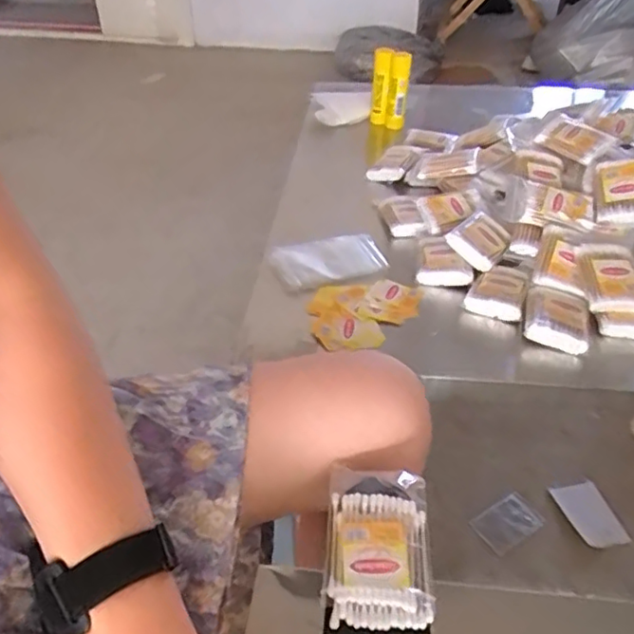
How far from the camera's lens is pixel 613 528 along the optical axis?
90.8 centimetres

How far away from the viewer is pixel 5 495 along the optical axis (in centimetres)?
33.9

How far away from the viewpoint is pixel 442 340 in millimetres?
545

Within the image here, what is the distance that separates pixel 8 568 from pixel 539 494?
847mm

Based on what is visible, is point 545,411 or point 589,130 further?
point 545,411

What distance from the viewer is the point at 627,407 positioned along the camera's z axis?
1037mm

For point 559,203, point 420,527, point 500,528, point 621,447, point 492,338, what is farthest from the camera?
point 621,447

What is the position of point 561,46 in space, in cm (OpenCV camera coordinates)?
(92.3, -101.9, 224.7)

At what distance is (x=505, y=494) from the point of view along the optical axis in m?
0.96

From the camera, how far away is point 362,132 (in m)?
0.99

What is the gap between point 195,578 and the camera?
340mm

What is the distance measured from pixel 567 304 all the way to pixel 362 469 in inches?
10.97

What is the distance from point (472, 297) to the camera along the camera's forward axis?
1.906 feet

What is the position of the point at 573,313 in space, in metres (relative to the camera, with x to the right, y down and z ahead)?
(0.239, -0.003, 0.555)

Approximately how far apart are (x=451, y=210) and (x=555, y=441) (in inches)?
22.40

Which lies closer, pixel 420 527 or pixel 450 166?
pixel 420 527

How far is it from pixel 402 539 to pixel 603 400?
833 millimetres

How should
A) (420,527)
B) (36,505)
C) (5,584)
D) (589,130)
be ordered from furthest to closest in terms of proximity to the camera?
(589,130), (420,527), (5,584), (36,505)

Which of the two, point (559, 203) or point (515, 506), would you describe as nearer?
point (559, 203)

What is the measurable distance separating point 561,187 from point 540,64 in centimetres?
204.7

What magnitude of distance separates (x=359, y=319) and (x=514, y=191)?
24.4cm

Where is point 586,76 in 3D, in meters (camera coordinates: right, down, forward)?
(0.989, -0.885, 2.189)

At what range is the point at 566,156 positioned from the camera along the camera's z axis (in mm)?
680
